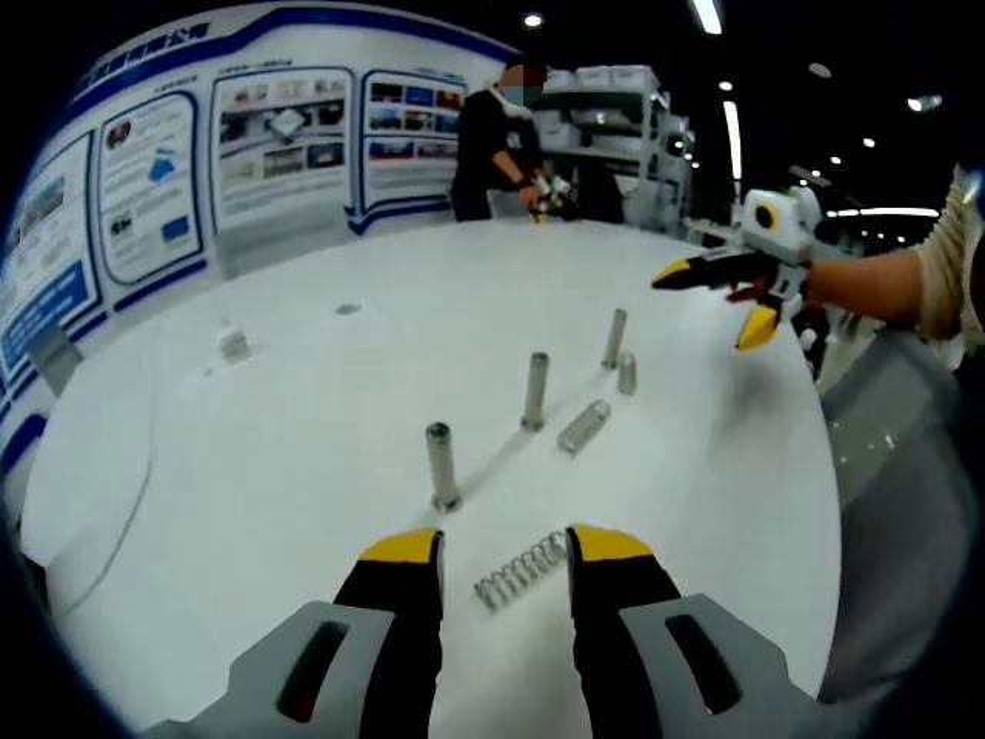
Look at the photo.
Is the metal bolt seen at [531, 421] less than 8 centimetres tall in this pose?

Yes

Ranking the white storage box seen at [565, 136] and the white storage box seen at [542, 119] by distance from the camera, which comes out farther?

white storage box seen at [542, 119]

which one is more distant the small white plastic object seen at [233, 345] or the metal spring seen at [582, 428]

small white plastic object

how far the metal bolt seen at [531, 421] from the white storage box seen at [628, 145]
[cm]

409.5

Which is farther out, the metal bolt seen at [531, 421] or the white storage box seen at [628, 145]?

white storage box

